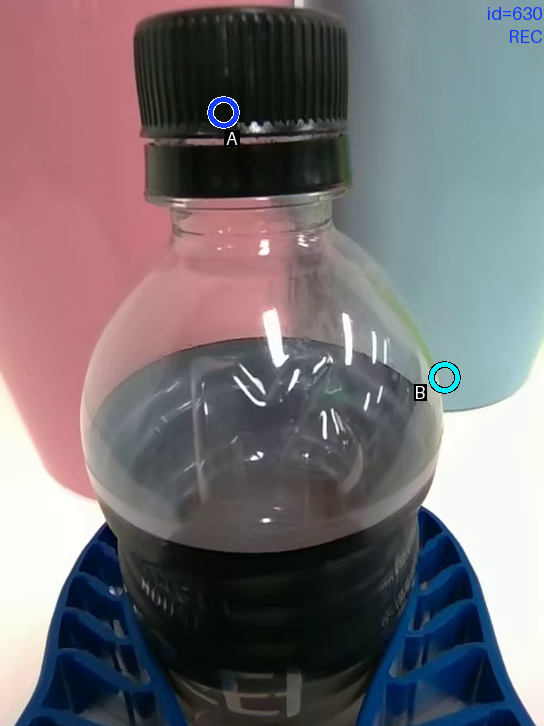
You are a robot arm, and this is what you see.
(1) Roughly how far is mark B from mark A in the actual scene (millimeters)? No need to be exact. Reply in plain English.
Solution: Close to 222 mm.
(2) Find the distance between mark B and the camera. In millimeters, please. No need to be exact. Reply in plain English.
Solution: About 261 mm.
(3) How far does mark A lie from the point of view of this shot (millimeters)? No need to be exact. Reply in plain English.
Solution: I'd say 69 mm.
